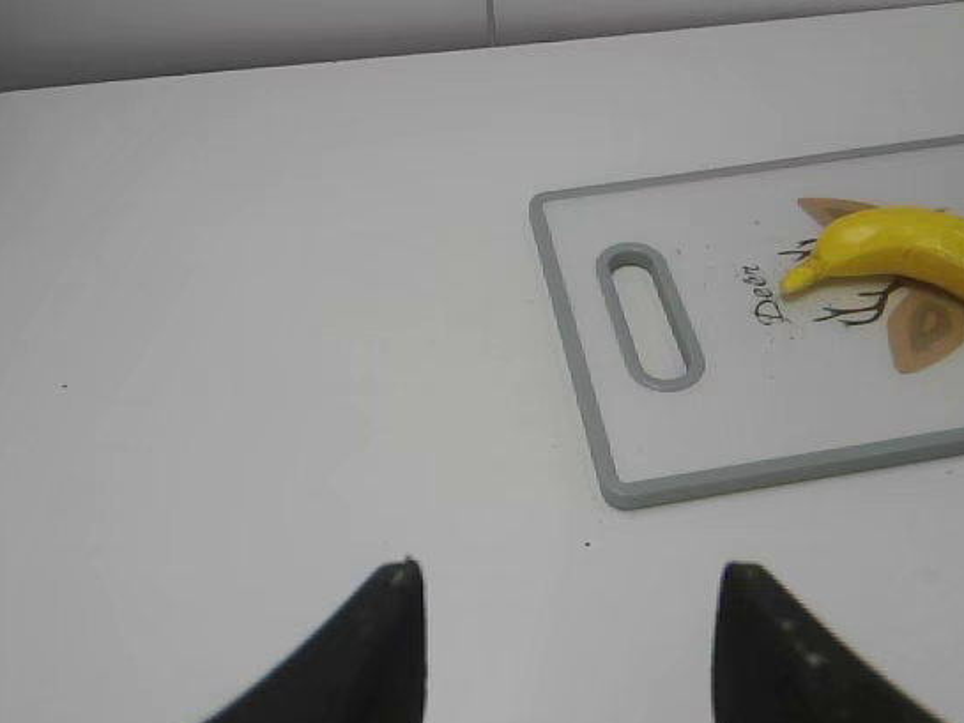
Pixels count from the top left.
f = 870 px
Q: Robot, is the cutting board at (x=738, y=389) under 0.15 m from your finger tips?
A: no
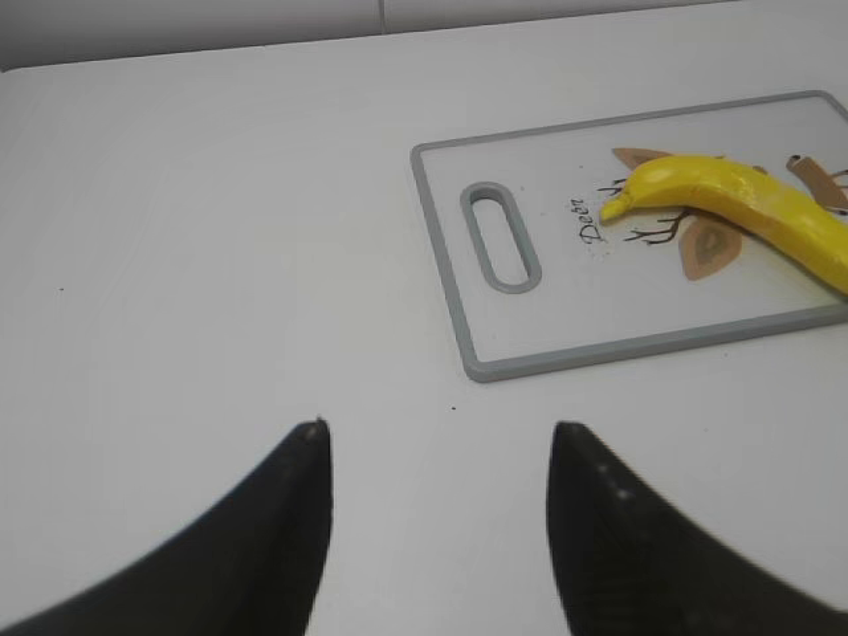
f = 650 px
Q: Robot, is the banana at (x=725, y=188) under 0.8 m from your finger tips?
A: yes
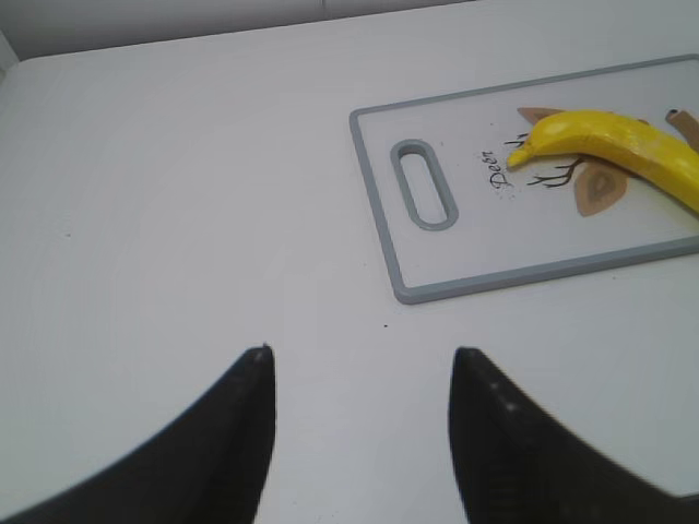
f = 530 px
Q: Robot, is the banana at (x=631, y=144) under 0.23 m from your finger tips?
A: no
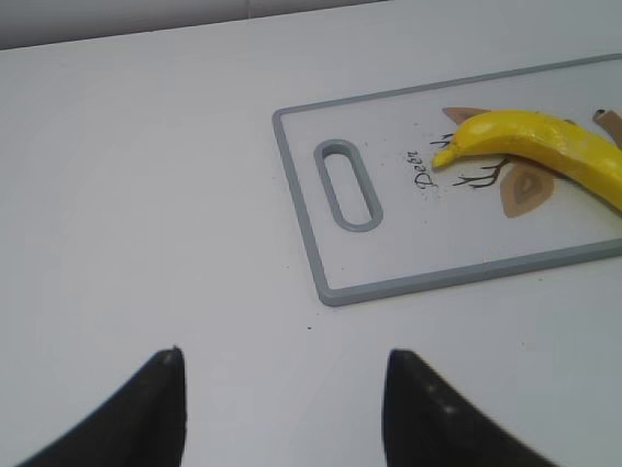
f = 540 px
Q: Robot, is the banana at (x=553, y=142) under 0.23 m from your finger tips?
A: no
